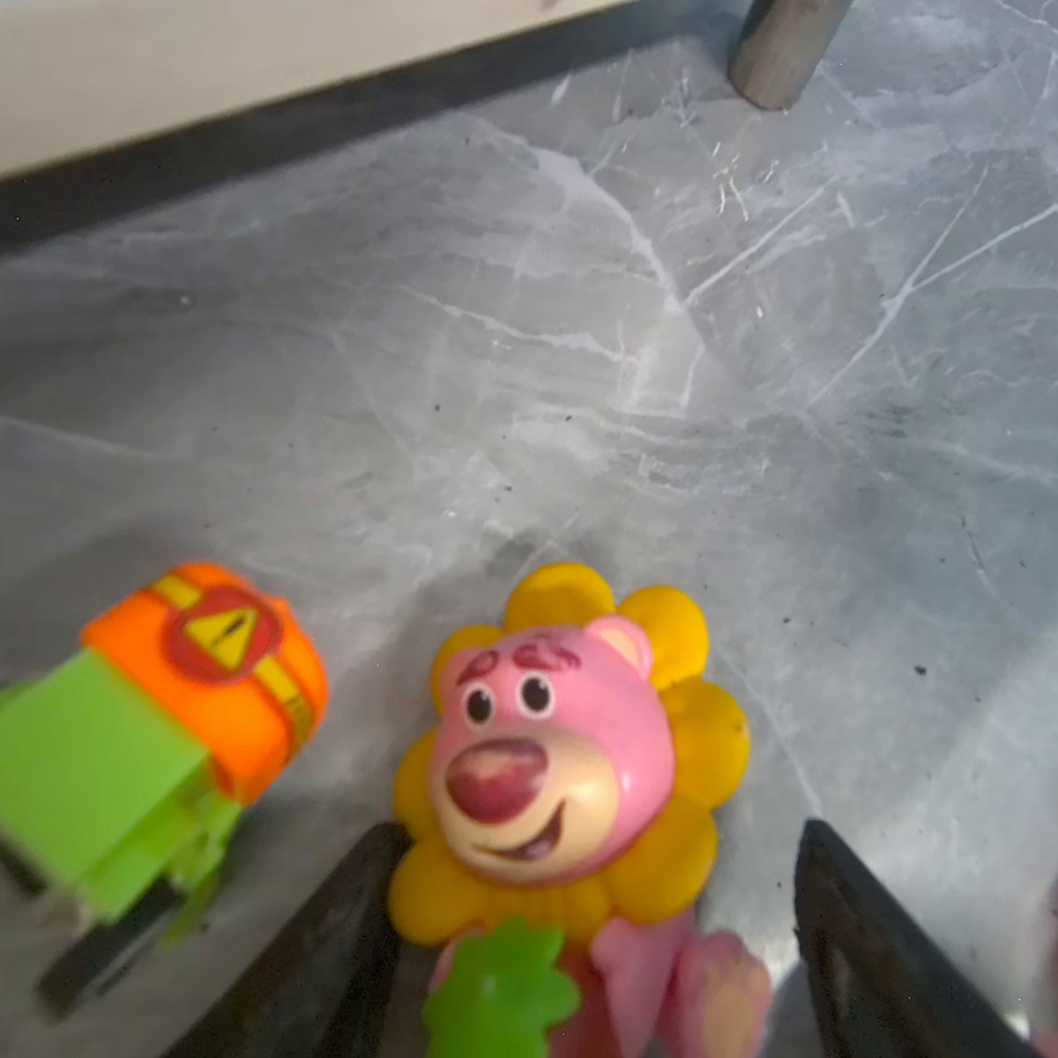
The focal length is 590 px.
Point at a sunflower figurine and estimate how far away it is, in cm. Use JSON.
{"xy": [573, 769], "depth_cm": 7.7}
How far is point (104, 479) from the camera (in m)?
0.105
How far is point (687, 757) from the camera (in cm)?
9.0
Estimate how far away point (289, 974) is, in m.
0.063
